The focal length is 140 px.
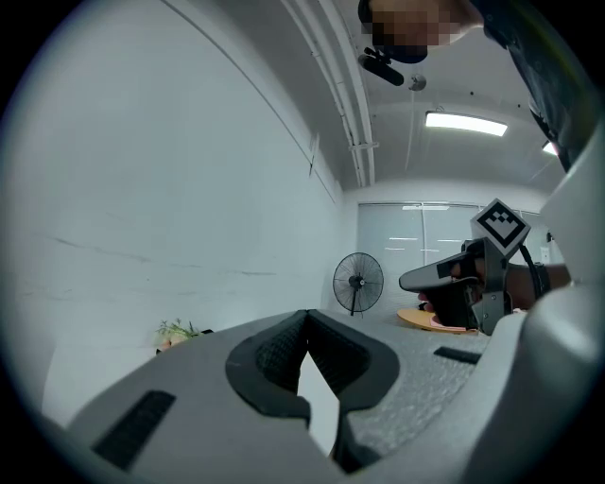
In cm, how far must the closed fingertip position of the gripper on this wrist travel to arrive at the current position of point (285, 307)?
106.3

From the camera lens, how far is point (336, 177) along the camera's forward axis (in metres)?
2.25

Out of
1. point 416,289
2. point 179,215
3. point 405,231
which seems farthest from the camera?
point 405,231

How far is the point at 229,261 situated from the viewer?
2.089ft

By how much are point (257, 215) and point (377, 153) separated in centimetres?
299.0

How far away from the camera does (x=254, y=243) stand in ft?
2.57

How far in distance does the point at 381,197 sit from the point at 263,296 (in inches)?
96.85

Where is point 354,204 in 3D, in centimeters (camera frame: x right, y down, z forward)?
(90.5, -66.5, 246.9)

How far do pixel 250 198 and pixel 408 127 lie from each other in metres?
3.02

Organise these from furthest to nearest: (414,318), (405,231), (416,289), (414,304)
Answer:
(405,231)
(414,304)
(414,318)
(416,289)

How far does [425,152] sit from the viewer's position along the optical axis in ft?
6.60

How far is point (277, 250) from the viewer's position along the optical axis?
3.165ft

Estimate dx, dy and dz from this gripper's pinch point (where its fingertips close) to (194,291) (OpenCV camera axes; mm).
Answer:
(-454, 152, 368)

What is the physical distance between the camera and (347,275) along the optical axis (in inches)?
76.38

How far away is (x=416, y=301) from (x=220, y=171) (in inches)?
104.71

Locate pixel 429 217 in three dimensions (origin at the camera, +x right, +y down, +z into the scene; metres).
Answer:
(2.051, -0.381, 1.875)

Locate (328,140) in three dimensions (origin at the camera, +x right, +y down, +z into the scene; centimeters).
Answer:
(37.2, -154.5, 190.1)

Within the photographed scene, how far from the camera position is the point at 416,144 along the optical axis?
6.812 ft

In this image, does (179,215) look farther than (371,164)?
No

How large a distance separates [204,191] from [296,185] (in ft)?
2.55

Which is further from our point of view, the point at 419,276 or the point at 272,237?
the point at 272,237

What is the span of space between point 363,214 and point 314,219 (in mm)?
1328

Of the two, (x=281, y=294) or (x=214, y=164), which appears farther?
(x=281, y=294)

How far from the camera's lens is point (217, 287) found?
57.7 centimetres

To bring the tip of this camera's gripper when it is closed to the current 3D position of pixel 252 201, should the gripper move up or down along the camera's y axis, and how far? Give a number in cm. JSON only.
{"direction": "up", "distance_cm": 27.4}

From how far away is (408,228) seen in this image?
200.8 centimetres

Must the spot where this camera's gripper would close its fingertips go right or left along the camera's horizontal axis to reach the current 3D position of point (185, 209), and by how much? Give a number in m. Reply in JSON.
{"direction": "left", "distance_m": 0.461}
